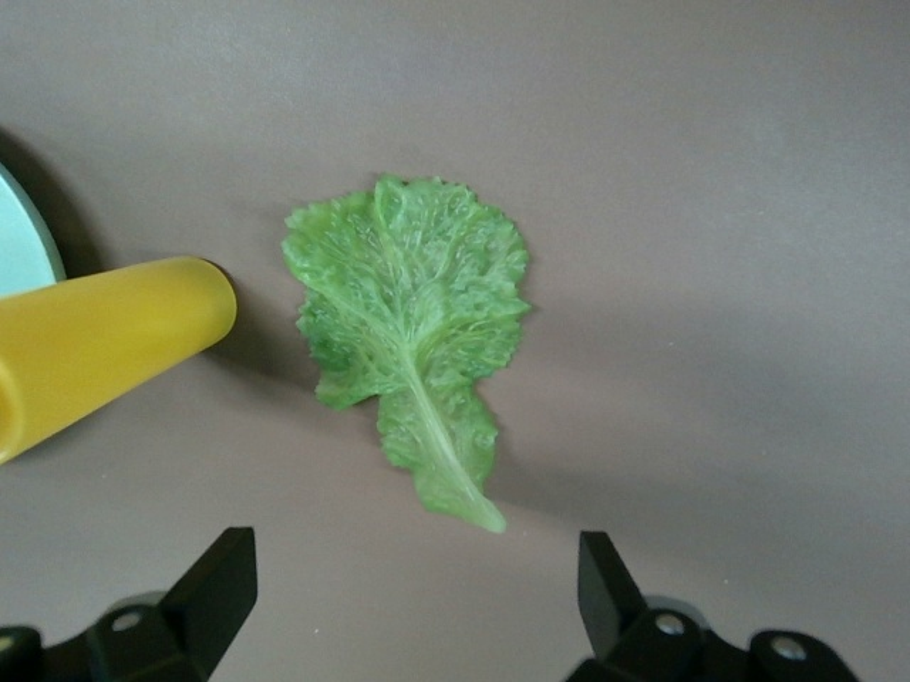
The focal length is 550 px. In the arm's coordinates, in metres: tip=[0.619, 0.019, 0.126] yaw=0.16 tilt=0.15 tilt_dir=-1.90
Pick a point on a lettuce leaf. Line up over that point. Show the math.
Lettuce leaf: pixel (408, 269)
Where the gripper would land: (449, 411)
Gap right in the picture ~ -0.018 m
Gap up in the picture ~ 0.069 m
Picture right, in the arm's axes = (cos(yaw), sin(yaw)) = (cos(0.16), sin(0.16)) = (0.987, 0.159)
Picture up, in the arm's axes = (-sin(yaw), cos(yaw)) = (-0.159, 0.987)
Move = gap right * picture right + gap up * picture up = -0.018 * (0.987, 0.159) + 0.069 * (-0.159, 0.987) = (-0.029, 0.065) m
Target = tip + move = (0.619, 0.019) + (-0.029, 0.065) = (0.590, 0.084) m
Length of the move = sqrt((-0.029)**2 + 0.065**2) = 0.071 m
Lined up before the move (within 0.02 m)? 0.071 >= 0.02, so no
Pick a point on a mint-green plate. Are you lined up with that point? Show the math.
Mint-green plate: pixel (30, 259)
Where the gripper would land: (449, 411)
Gap right in the picture ~ -0.209 m
Gap up in the picture ~ 0.074 m
Picture right, in the arm's axes = (cos(yaw), sin(yaw)) = (cos(0.16), sin(0.16)) = (0.987, 0.159)
Picture up, in the arm's axes = (-sin(yaw), cos(yaw)) = (-0.159, 0.987)
Move = gap right * picture right + gap up * picture up = -0.209 * (0.987, 0.159) + 0.074 * (-0.159, 0.987) = (-0.218, 0.040) m
Target = tip + move = (0.619, 0.019) + (-0.218, 0.040) = (0.401, 0.059) m
Length of the move = sqrt((-0.218)**2 + 0.040**2) = 0.222 m
Lined up (within 0.02 m)? 0.222 >= 0.02, so no
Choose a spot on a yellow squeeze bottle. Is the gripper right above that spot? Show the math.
Yellow squeeze bottle: pixel (83, 340)
Where the gripper would land: (449, 411)
Gap right in the picture ~ -0.115 m
Gap up in the picture ~ 0.056 m
Picture right, in the arm's axes = (cos(yaw), sin(yaw)) = (cos(0.16), sin(0.16)) = (0.987, 0.159)
Picture up, in the arm's axes = (-sin(yaw), cos(yaw)) = (-0.159, 0.987)
Move = gap right * picture right + gap up * picture up = -0.115 * (0.987, 0.159) + 0.056 * (-0.159, 0.987) = (-0.122, 0.037) m
Target = tip + move = (0.619, 0.019) + (-0.122, 0.037) = (0.497, 0.056) m
Length of the move = sqrt((-0.122)**2 + 0.037**2) = 0.127 m
Lined up (within 0.02 m)? 0.127 >= 0.02, so no
